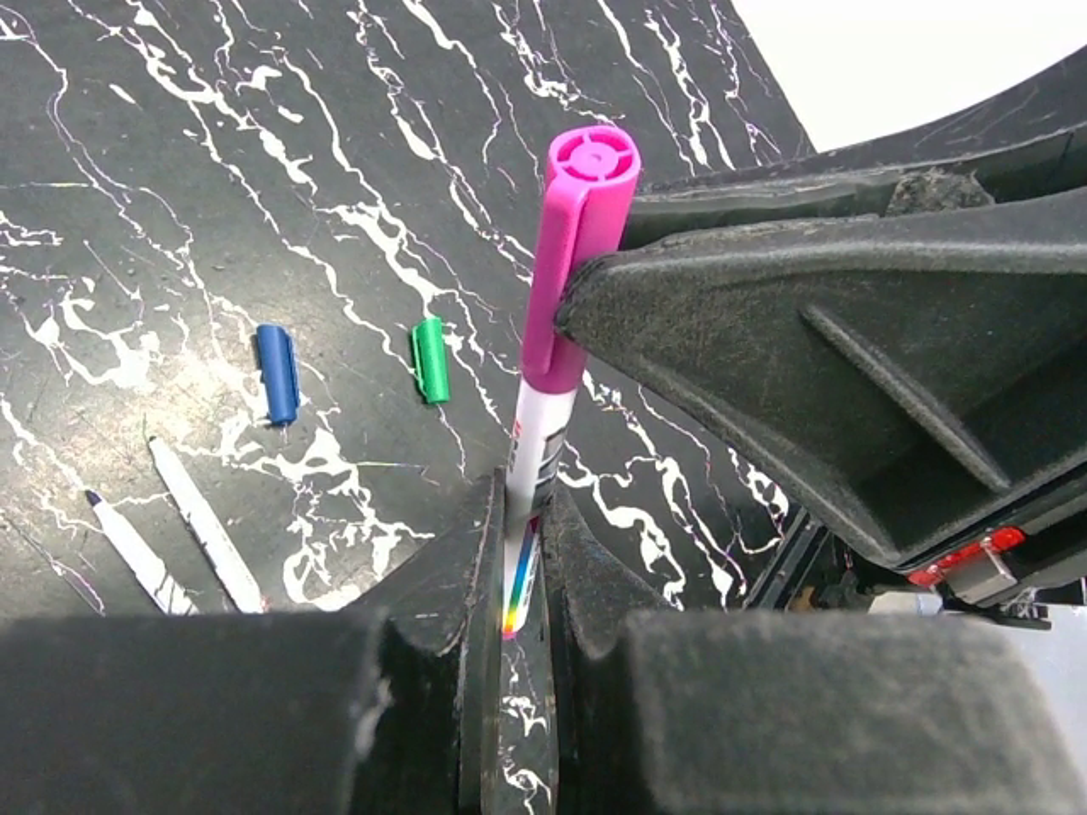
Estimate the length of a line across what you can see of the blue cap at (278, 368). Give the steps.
Physical size ≈ 4.3 cm
Edges: (272, 325), (287, 424)
Apparent size = √((287 − 272)² + (424 − 325)²) = 100 px
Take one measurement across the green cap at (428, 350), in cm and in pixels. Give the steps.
Physical size ≈ 4.1 cm
Edges: (425, 319), (434, 403)
Apparent size = √((434 − 425)² + (403 − 319)²) = 84 px
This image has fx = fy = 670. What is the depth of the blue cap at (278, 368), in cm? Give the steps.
Depth = focal length × physical size / apparent size = 670 × 4.3 / 100 = 28.8 cm
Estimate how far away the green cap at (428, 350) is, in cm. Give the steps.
Depth = focal length × physical size / apparent size = 670 × 4.1 / 84 = 32.7 cm
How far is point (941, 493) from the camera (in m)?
0.116
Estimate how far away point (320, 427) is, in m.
0.297
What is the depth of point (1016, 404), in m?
0.110
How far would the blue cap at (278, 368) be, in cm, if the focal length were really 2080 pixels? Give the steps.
Depth = focal length × physical size / apparent size = 2080 × 4.3 / 100 = 89.4 cm
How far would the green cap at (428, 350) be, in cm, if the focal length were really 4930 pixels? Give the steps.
Depth = focal length × physical size / apparent size = 4930 × 4.1 / 84 = 240.6 cm
